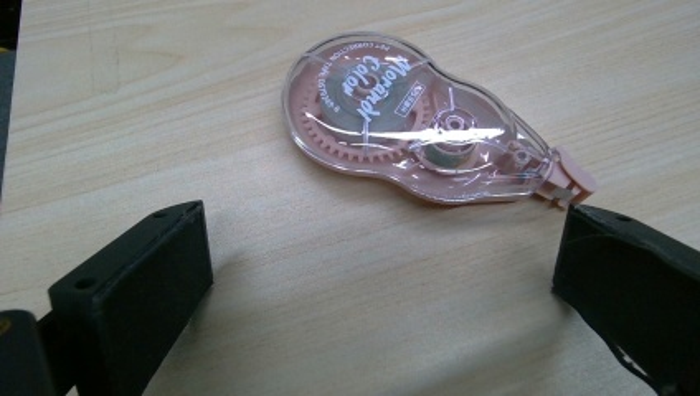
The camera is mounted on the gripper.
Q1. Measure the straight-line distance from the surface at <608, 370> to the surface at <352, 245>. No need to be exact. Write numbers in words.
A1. three inches

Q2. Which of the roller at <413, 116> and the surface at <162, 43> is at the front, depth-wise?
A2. the roller at <413, 116>

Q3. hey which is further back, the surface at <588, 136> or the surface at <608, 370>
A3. the surface at <588, 136>

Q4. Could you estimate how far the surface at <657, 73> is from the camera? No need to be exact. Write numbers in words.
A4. five inches

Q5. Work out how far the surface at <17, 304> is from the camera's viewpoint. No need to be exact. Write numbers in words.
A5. four inches

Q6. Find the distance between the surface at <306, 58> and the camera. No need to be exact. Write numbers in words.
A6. five inches

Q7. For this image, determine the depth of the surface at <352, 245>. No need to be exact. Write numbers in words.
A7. four inches

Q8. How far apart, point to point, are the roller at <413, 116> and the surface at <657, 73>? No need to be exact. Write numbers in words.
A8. four inches

